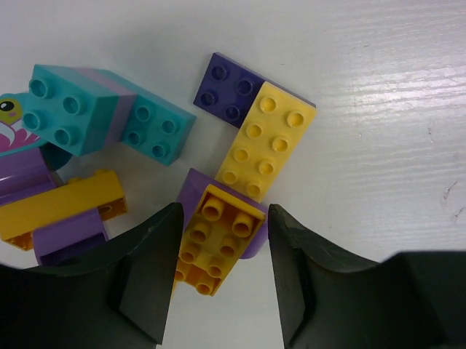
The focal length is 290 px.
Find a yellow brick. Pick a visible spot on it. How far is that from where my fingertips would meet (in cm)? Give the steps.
Where the fingertips would meet: at (223, 209), depth ≈ 14.9 cm
Yellow brick: at (279, 118), depth ≈ 14.4 cm
Ahead = object depth − fingertip depth = 14.4 − 14.9 = -0.5 cm
Right of the fingertips ≈ 2.8 cm
Down from the fingertips ≈ -4.7 cm
Distance = √(ahead² + right² + down²) = √((-0.5)² + 2.8² + (-4.7)²) = 5.5 cm
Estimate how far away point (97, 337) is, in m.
0.065
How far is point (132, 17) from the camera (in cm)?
16.2
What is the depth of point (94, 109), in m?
0.123
